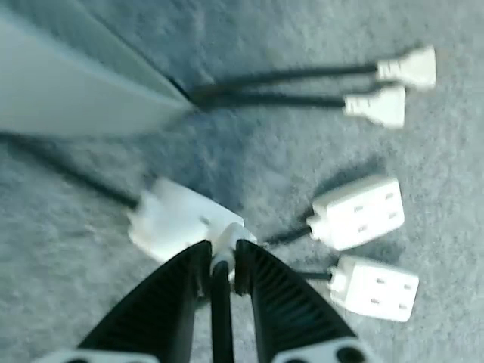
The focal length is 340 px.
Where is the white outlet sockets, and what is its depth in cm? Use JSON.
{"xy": [355, 212], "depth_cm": 18.9}
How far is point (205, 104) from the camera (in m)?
0.165
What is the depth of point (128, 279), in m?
0.166
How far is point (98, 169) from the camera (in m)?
0.154
